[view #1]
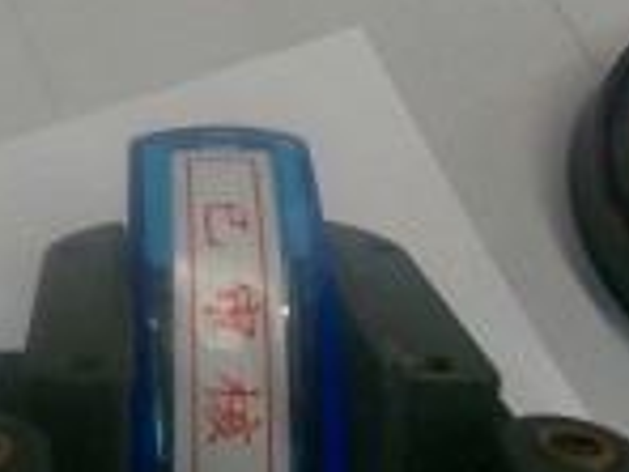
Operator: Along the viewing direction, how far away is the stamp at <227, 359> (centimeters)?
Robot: Its depth is about 8.5 cm.
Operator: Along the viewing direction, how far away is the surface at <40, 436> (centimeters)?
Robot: About 6.6 cm from the camera.
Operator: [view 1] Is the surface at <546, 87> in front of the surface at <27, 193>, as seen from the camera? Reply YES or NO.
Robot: NO
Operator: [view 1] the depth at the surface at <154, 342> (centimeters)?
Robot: Depth: 8.4 cm.
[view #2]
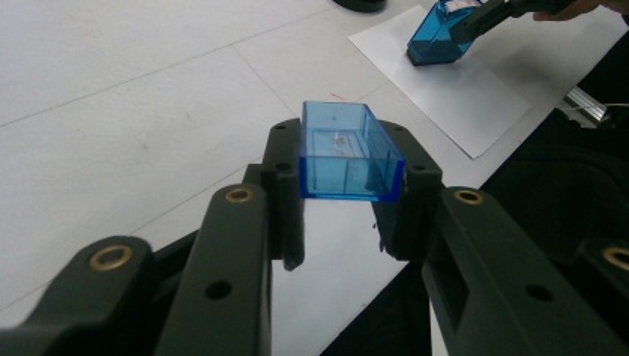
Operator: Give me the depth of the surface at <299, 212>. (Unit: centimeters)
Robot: It's 8.6 cm away.
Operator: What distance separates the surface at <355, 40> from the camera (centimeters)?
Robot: About 28.3 cm.
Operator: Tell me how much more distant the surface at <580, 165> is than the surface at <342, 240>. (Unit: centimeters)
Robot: 7.3 cm behind.
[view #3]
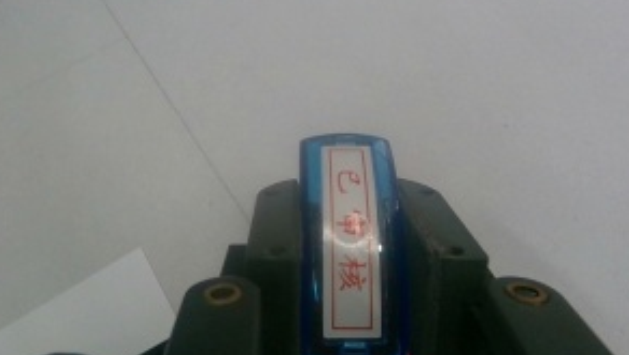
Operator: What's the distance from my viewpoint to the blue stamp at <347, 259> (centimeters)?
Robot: Maybe 8.8 cm.
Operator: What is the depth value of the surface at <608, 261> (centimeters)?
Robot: It's roughly 15.1 cm from the lens.
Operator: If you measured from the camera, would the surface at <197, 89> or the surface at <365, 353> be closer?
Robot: Looks like the surface at <365, 353>.
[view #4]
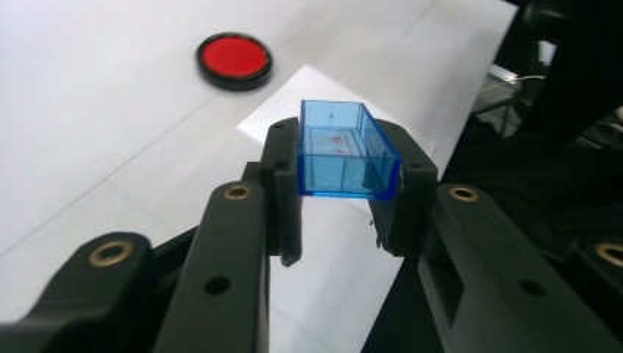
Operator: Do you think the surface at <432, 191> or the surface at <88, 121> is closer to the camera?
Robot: That's the surface at <432, 191>.
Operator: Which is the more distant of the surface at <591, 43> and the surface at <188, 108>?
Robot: Looks like the surface at <591, 43>.
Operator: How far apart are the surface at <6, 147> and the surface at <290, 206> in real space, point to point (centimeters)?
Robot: ~24.0 cm
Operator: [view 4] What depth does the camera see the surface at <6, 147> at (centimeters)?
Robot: The camera is 21.5 cm from the surface at <6, 147>.
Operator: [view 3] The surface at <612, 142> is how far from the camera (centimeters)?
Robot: It's 17.1 cm away.
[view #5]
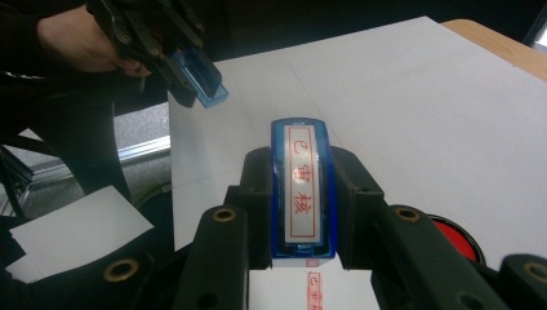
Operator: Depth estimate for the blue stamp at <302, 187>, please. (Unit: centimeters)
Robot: 8.5 cm or so.
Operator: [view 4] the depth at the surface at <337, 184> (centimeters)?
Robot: I'd say 9.0 cm.
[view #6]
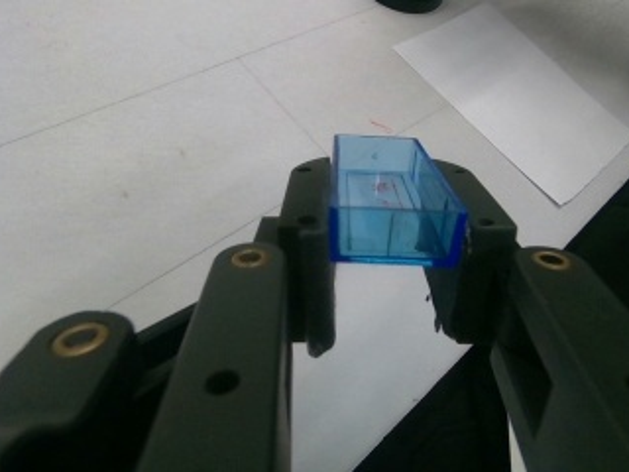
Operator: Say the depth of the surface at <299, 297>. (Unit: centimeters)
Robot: I'd estimate 9.0 cm.
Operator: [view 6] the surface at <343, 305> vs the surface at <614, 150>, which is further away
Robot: The surface at <614, 150>, I'd say.
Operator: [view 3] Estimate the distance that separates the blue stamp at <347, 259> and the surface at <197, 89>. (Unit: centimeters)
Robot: The distance is about 12.7 cm.
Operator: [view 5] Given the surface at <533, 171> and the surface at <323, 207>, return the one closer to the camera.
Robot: It looks like the surface at <323, 207> is nearer.
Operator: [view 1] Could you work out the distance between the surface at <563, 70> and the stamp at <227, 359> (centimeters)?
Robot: The distance is about 11.1 cm.
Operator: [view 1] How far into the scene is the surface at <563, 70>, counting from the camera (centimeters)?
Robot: About 17.5 cm.
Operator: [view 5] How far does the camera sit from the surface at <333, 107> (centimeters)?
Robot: Close to 37.7 cm.
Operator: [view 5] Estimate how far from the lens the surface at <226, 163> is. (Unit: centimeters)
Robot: Somewhere near 32.7 cm.
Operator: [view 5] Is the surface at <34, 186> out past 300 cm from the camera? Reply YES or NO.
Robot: NO
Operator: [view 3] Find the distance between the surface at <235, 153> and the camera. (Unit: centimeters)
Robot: I'd say 17.6 cm.
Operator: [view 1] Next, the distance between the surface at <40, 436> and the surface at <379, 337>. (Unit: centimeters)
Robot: 3.0 cm or so.
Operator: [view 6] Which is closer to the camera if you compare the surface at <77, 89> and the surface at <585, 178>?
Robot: The surface at <77, 89>, I think.
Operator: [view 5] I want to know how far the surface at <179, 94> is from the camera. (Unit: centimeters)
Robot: Roughly 23.0 cm from the viewpoint.
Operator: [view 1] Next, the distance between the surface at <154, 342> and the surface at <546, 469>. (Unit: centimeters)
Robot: ~3.5 cm
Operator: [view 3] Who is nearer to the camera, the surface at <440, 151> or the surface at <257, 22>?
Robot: The surface at <440, 151> is closest.
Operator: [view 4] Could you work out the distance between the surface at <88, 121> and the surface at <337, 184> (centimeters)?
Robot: 23.4 cm or so.
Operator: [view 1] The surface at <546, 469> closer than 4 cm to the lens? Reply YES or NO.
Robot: NO
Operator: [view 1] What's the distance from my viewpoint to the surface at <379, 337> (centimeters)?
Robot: Roughly 8.0 cm.
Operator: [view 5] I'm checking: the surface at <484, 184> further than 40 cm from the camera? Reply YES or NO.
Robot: NO
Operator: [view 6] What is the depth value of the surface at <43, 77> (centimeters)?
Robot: It's 22.0 cm away.
